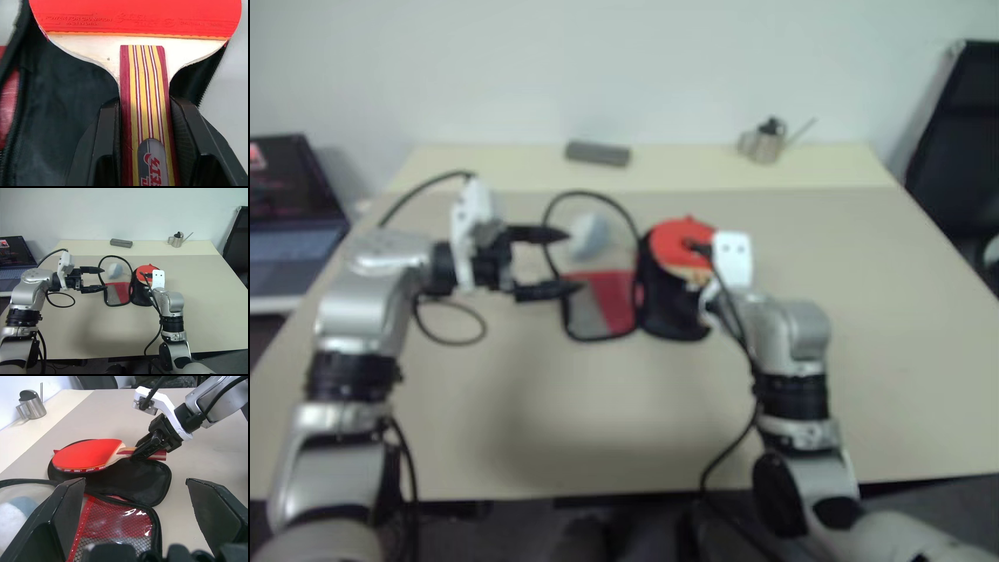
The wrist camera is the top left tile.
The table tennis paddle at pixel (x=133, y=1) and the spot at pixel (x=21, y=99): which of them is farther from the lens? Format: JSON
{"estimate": "spot at pixel (x=21, y=99)"}
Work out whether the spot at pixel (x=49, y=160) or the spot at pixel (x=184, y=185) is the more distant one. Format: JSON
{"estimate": "spot at pixel (x=49, y=160)"}
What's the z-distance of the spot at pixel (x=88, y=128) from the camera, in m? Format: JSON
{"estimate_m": 0.070}
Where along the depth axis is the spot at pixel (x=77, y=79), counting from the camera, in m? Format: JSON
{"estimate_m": 0.149}
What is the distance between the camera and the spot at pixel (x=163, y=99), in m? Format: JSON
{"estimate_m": 0.087}
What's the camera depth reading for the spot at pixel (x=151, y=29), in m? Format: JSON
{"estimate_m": 0.111}
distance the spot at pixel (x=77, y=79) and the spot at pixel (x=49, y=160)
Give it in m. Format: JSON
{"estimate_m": 0.062}
